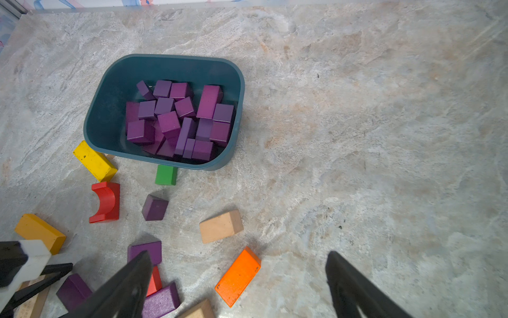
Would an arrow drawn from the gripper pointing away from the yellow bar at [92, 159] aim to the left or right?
right
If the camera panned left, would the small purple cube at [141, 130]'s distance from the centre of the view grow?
no
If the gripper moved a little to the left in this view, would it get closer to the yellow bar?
yes
